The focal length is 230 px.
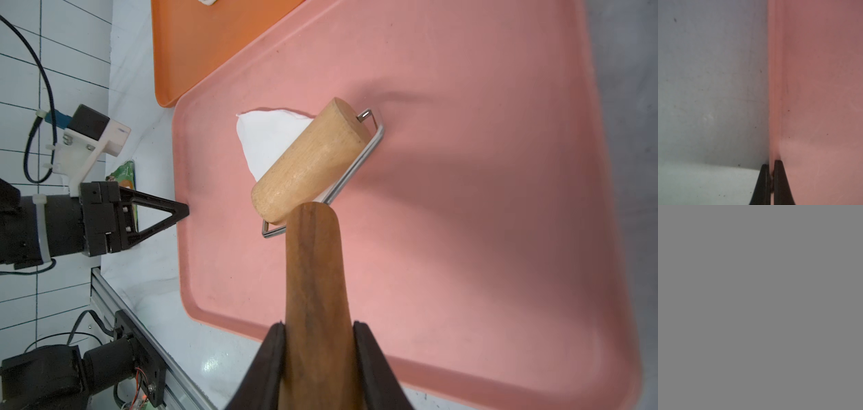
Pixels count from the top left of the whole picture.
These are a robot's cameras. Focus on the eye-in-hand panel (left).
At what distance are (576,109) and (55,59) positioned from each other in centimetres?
80.9

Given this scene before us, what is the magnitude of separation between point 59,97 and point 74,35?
130mm

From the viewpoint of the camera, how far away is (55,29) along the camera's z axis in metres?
0.474

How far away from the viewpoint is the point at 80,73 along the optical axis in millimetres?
510

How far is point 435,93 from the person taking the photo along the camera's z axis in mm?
141

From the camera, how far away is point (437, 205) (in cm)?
14.1

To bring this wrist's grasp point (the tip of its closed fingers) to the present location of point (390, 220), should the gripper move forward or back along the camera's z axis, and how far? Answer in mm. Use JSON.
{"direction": "forward", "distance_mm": 61}

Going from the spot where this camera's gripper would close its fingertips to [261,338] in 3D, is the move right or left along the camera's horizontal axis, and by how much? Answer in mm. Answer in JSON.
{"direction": "left", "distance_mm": 56}

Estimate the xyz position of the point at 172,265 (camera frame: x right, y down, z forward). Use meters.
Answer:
(-0.214, 0.082, 0.331)

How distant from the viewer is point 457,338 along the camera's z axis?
0.446 ft

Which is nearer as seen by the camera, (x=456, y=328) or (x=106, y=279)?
(x=456, y=328)

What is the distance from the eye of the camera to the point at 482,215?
128 millimetres

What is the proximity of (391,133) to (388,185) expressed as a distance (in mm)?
33

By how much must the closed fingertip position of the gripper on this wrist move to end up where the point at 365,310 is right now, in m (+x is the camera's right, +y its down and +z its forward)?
(0.032, 0.022, 0.072)

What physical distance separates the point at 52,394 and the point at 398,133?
1.598 ft

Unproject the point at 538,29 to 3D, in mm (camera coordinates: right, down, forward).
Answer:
(110, -82, 115)

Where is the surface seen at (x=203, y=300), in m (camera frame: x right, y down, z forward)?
(-0.146, 0.111, 0.285)

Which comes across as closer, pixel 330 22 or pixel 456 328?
pixel 456 328

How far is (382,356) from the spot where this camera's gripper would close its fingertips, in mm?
28

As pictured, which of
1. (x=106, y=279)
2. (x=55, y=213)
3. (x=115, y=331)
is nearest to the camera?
(x=55, y=213)

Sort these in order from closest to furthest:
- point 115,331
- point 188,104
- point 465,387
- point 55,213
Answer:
point 465,387 < point 55,213 < point 188,104 < point 115,331

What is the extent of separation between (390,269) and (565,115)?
117 mm

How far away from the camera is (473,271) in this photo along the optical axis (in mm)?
132

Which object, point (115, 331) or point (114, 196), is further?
point (115, 331)

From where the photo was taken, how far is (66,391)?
0.296 metres

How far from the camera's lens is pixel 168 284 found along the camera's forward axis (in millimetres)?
339

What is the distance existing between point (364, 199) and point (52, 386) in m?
0.443
